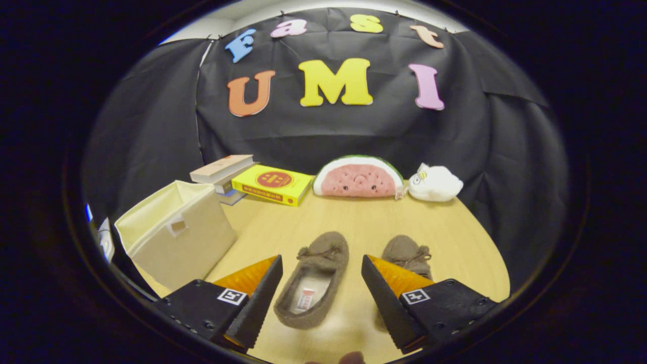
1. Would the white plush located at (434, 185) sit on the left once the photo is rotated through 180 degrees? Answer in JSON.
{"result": "yes"}
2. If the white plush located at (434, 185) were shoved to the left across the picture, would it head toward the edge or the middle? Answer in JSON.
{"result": "the middle"}
